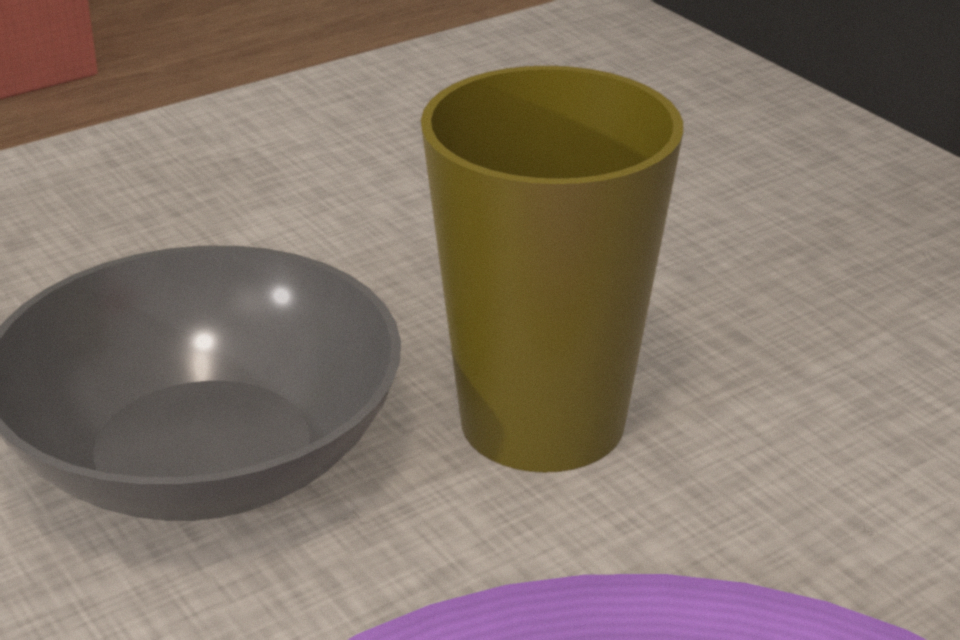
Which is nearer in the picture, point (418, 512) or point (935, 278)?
point (418, 512)

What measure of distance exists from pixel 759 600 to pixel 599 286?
98mm

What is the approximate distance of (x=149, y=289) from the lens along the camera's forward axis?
54.8 cm

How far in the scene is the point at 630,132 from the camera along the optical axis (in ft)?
1.647

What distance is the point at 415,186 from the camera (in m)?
0.666

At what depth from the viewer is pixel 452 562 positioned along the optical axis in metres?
0.478

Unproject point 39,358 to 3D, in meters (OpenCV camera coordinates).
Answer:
(-0.139, 0.012, 0.520)

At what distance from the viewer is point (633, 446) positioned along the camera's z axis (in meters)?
0.524

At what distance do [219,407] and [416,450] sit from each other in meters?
0.066

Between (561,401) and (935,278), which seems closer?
(561,401)

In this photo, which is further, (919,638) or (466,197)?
(466,197)

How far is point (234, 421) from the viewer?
52.8cm

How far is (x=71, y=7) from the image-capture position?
6.925 ft

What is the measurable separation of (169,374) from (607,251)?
0.540ft

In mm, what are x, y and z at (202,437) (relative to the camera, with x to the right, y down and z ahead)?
(-87, 37, 521)

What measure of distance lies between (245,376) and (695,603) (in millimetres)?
180

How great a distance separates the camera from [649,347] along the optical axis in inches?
22.48
